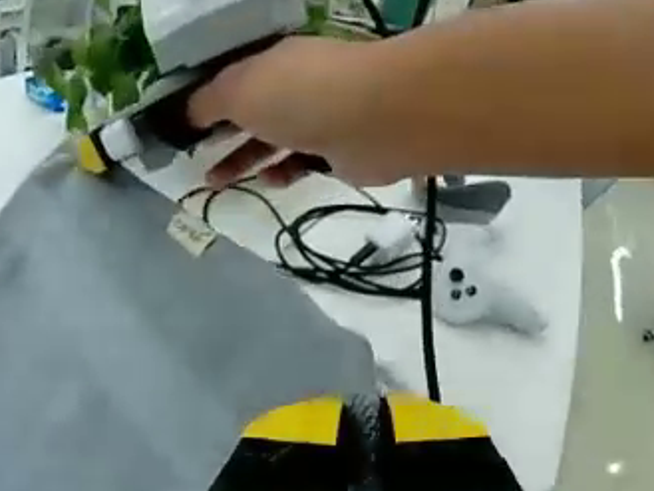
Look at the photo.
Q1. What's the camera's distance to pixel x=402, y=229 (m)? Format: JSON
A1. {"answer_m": 0.457}

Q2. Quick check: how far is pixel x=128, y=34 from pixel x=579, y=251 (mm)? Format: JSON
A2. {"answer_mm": 718}

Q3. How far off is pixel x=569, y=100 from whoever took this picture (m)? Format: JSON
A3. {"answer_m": 0.101}

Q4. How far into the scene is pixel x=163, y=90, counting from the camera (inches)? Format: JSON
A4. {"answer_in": 7.2}

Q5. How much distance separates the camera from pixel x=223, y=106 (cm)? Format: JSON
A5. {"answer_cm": 17.4}

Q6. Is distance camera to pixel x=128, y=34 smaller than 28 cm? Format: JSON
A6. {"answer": false}

